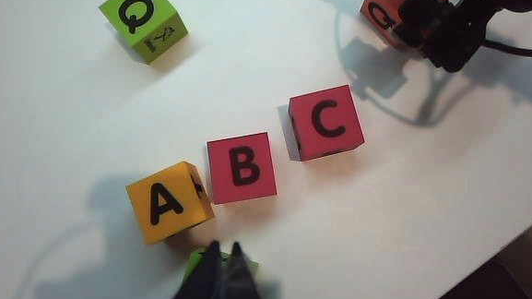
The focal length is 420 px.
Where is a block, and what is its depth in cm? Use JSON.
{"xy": [170, 202], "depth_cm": 33.1}
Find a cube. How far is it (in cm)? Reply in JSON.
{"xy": [324, 116], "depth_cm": 34.5}
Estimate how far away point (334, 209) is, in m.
0.374
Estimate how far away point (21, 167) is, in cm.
39.3
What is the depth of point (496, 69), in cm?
40.1
